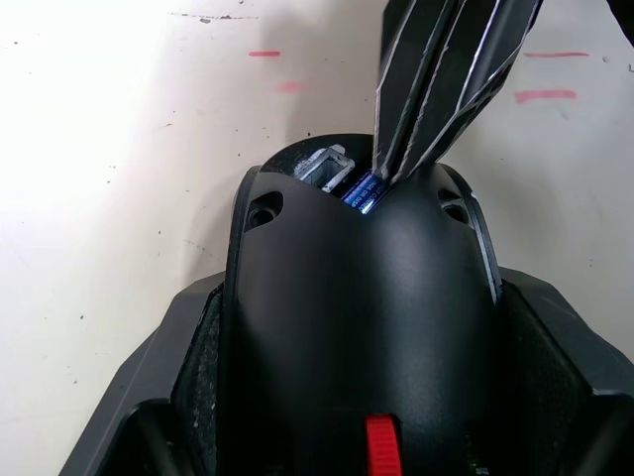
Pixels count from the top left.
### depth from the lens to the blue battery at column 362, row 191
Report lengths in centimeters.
8.6 cm

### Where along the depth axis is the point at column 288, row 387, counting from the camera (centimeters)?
6.9 cm

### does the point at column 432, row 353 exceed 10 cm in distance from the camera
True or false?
false

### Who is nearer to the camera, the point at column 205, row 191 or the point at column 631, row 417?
the point at column 631, row 417

